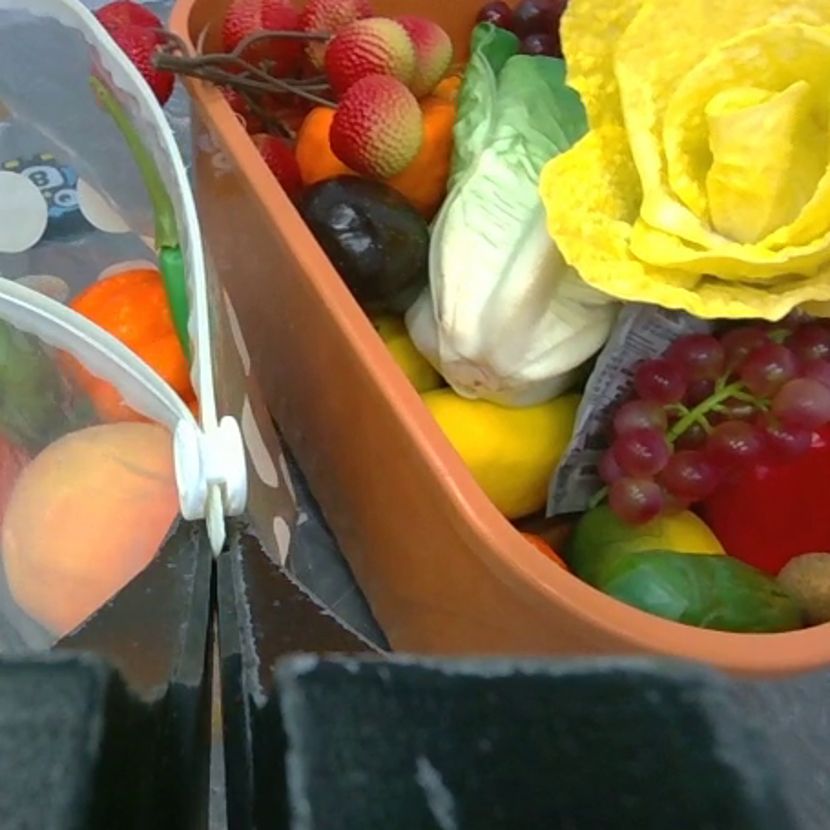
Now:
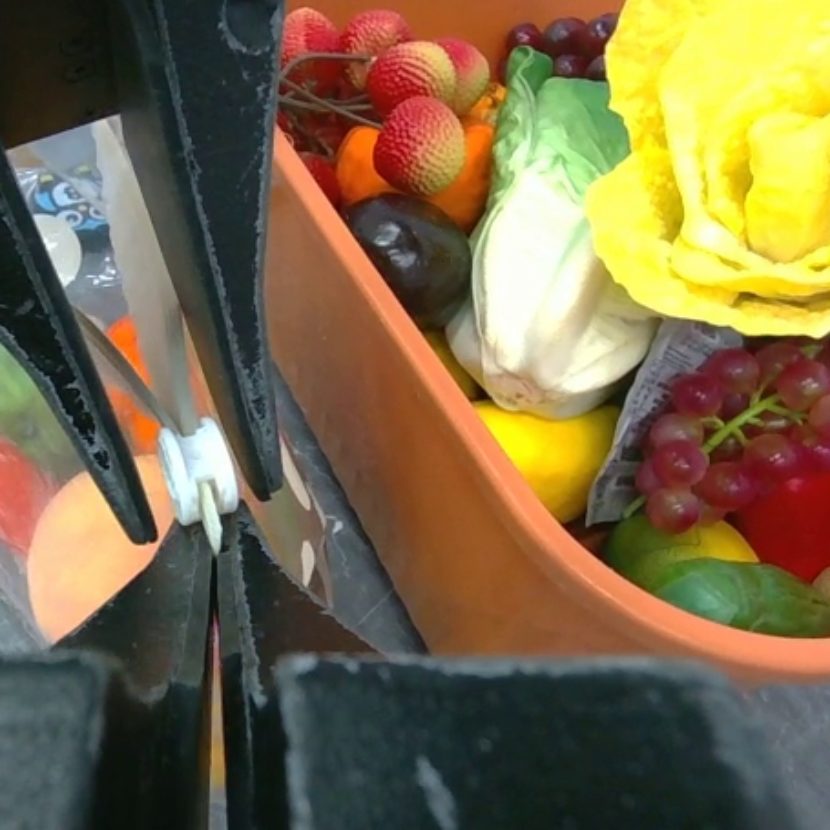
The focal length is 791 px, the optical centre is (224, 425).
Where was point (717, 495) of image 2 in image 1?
[680, 484]
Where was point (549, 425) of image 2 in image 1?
[509, 414]
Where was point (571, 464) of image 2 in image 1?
[531, 453]
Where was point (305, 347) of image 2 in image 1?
[264, 335]
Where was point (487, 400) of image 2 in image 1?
[447, 388]
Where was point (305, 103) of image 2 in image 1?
[261, 83]
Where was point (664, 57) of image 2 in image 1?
[621, 31]
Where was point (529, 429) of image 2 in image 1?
[489, 418]
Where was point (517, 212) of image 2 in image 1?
[475, 193]
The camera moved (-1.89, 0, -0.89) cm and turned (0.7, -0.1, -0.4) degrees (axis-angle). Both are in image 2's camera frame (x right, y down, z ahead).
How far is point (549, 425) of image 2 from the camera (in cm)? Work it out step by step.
In image 1: (509, 414)
Lens distortion: small
With the camera's turn undone = (509, 414) rotated by (-0.7, 0.1, 0.4) degrees = (511, 426)
Shift in x = 511 - 549 = -38 px
Pixels from centre = 511 - 224 = 287 px
Depth = (focal length × move right - pixels from centre × move ahead) / shift = (791 × (-1.89) - 287 × (-0.89)) / (-38) = (-1494.99 - (-255.43)) / (-38) = -1239.56 / (-38) = 32.6 cm
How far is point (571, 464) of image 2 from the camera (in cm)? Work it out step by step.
In image 1: (531, 453)
Lens distortion: small
With the camera's turn undone = (531, 453) rotated by (-0.7, 0.1, 0.4) degrees = (533, 465)
Shift in x = 533 - 571 = -38 px
Pixels from centre = 533 - 224 = 309 px
Depth = (focal length × move right - pixels from centre × move ahead) / shift = (791 × (-1.89) - 309 × (-0.89)) / (-38) = (-1494.99 - (-275.01)) / (-38) = -1219.98 / (-38) = 32.1 cm
